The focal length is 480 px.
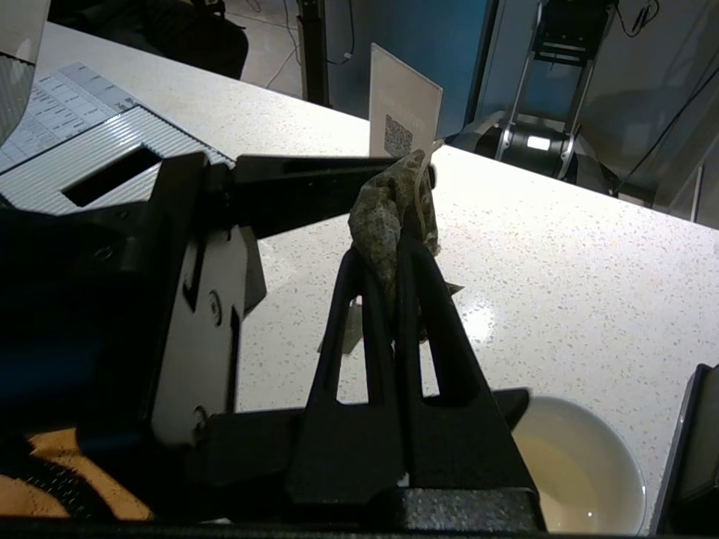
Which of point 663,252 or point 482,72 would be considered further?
point 482,72

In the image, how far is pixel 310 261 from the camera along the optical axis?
0.494 m

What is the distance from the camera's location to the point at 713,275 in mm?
482

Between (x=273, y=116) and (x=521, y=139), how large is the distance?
80.1cm

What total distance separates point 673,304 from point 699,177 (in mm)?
982

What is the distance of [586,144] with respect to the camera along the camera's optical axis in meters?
1.606

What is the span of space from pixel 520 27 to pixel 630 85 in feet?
1.261

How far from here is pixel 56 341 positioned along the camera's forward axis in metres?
0.119

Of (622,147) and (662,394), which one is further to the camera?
(622,147)

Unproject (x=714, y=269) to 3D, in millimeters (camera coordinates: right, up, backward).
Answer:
(356, 0, -488)

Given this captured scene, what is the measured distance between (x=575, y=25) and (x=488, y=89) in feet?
2.351

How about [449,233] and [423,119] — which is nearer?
[423,119]

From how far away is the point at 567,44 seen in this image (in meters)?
1.070

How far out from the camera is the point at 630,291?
47.0cm

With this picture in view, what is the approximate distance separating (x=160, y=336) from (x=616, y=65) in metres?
1.721

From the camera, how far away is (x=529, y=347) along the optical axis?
1.416 feet

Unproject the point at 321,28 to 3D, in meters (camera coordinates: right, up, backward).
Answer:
(-0.110, 0.691, -1.381)

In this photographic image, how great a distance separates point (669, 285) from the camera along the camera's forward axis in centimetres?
47.4

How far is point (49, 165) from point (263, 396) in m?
0.242

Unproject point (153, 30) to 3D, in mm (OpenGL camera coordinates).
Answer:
(-527, 612, -1215)

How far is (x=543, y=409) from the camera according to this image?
0.297 m

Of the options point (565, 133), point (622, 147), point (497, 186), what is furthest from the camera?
point (622, 147)

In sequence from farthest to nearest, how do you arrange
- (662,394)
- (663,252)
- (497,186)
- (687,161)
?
(687,161)
(497,186)
(663,252)
(662,394)
